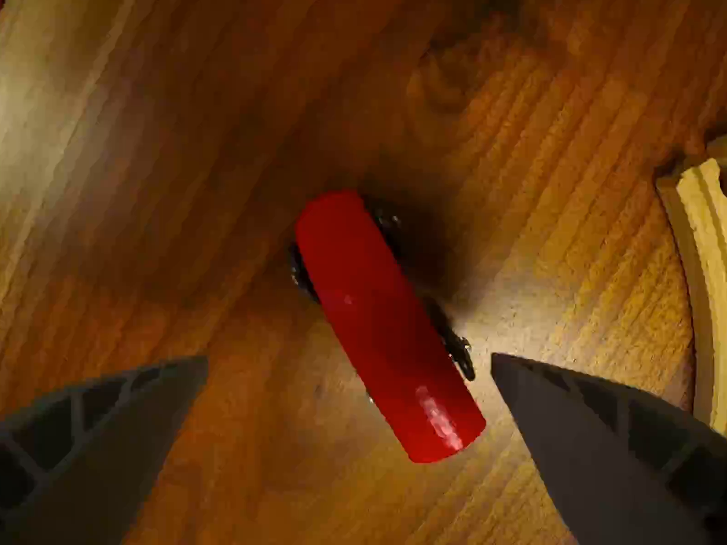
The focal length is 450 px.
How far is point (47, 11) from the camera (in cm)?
12.8
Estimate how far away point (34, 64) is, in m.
0.130
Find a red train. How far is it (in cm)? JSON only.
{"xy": [382, 331], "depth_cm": 10.4}
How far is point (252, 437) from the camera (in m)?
0.146
